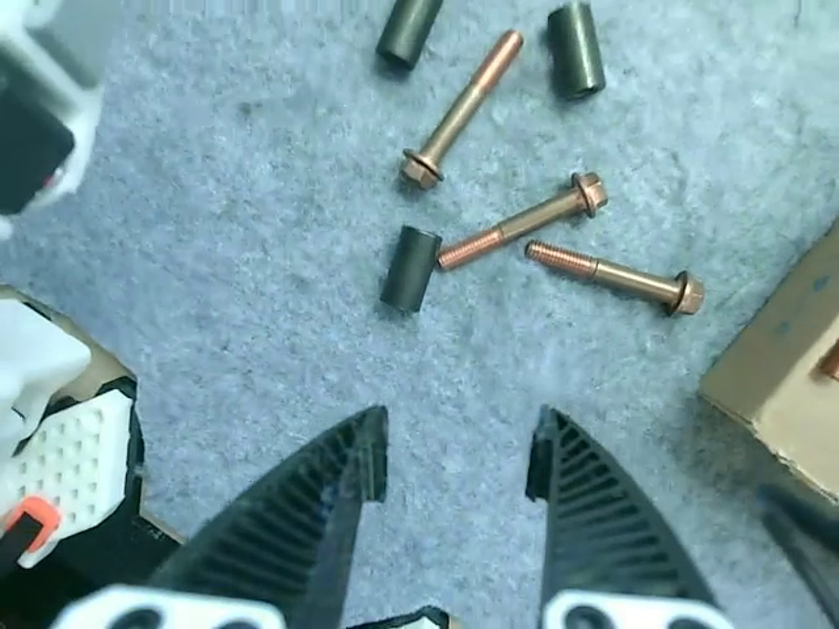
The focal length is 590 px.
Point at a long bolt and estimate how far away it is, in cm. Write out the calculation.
Pixel: (683, 294)
Edge pixels: (545, 265), (703, 297)
Apparent span = sqrt((703 - 545)**2 + (297 - 265)**2) = 161 px
Actual span ~ 6.5 cm
Distance from the camera = focal length * actual span / apparent span = 590 * 6.5 / 161 = 23.8 cm
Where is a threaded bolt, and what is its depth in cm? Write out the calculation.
Pixel: (586, 197)
Edge pixels: (460, 265), (601, 185)
Apparent span = sqrt((601 - 460)**2 + (265 - 185)**2) = 162 px
Actual span ~ 6.6 cm
Distance from the camera = focal length * actual span / apparent span = 590 * 6.6 / 162 = 24.0 cm
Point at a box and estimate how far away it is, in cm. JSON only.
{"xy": [774, 380], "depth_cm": 21.5}
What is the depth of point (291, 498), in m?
0.10
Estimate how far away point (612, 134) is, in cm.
25.2
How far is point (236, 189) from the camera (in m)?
0.26
